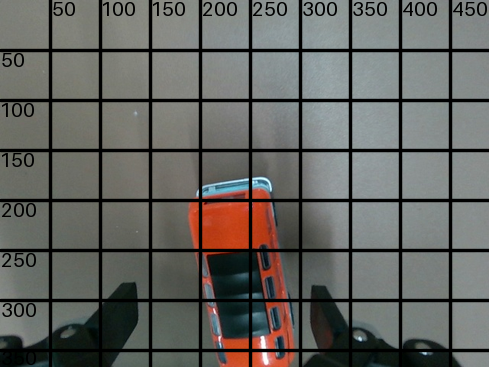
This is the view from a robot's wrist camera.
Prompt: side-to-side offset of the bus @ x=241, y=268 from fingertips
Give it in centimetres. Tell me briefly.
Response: For the bus @ x=241, y=268: 0.8 cm to the right.

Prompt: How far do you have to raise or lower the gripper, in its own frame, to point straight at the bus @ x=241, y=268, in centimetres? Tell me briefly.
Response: The bus @ x=241, y=268 is 1.6 cm up.

